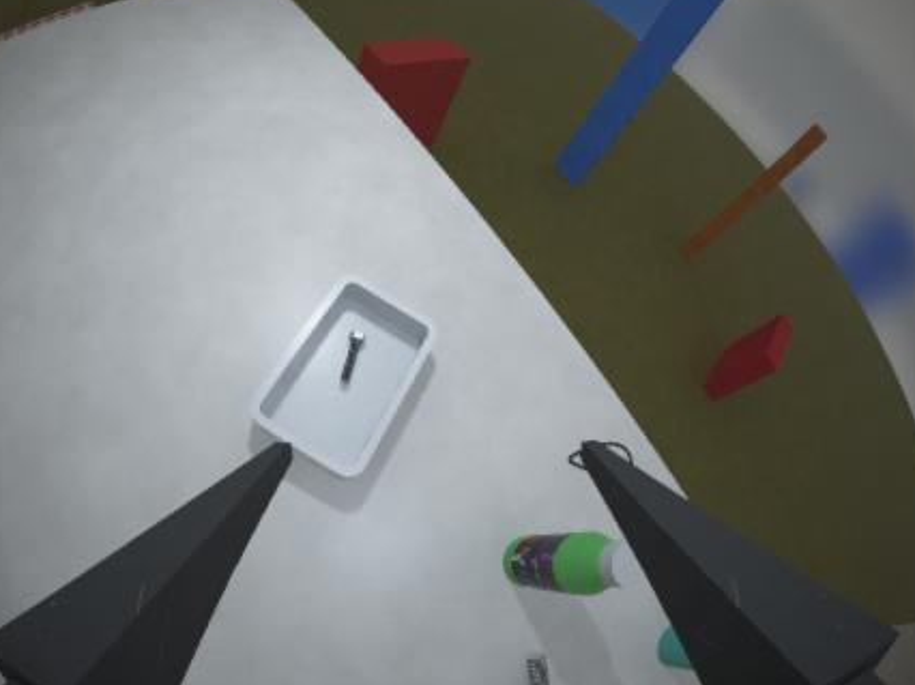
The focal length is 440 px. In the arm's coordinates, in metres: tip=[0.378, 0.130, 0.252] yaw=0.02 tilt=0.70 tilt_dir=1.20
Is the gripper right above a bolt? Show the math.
Bolt: at (351, 357)
Where the gripper would land if lowered vertically: (350, 497)
Error right in the image: about -0.006 m
Error up in the image: about 0.109 m
Image right, in the arm's axes = (cos(yaw), sin(yaw)) = (cos(0.02), sin(0.02)) = (1.000, 0.020)
Image up, in the arm's axes = (-sin(yaw), cos(yaw)) = (-0.020, 1.000)
Move = error right * image right + error up * image up = -0.006 * (1.000, 0.020) + 0.109 * (-0.020, 1.000) = (-0.008, 0.109) m
Target = tip + move = (0.378, 0.130) + (-0.008, 0.109) = (0.370, 0.239) m
Length of the move = sqrt((-0.008)^2 + 0.109^2) = 0.109 m
Lined up (within 0.02 m)? 0.109 >= 0.02, so no
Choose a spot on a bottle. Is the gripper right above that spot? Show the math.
Bottle: at (572, 563)
Where the gripper would land if lowered vertically: (350, 497)
Error right in the image: about 0.125 m
Error up in the image: about -0.051 m
Image right, in the arm's axes = (cos(yaw), sin(yaw)) = (cos(0.02), sin(0.02)) = (1.000, 0.020)
Image up, in the arm's axes = (-sin(yaw), cos(yaw)) = (-0.020, 1.000)
Move = error right * image right + error up * image up = 0.125 * (1.000, 0.020) + (-0.051) * (-0.020, 1.000) = (0.126, -0.048) m
Target = tip + move = (0.378, 0.130) + (0.126, -0.048) = (0.504, 0.082) m
Length of the move = sqrt(0.126^2 + (-0.048)^2) = 0.135 m
Lined up (within 0.02 m)? 0.135 >= 0.02, so no
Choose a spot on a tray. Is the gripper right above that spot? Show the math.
Tray: at (321, 368)
Where the gripper would land if lowered vertically: (350, 497)
Error right in the image: about -0.028 m
Error up in the image: about 0.101 m
Image right, in the arm's axes = (cos(yaw), sin(yaw)) = (cos(0.02), sin(0.02)) = (1.000, 0.020)
Image up, in the arm's axes = (-sin(yaw), cos(yaw)) = (-0.020, 1.000)
Move = error right * image right + error up * image up = -0.028 * (1.000, 0.020) + 0.101 * (-0.020, 1.000) = (-0.030, 0.100) m
Target = tip + move = (0.378, 0.130) + (-0.030, 0.100) = (0.348, 0.230) m
Length of the move = sqrt((-0.030)^2 + 0.100^2) = 0.104 m
Lined up (within 0.02 m)? 0.104 >= 0.02, so no
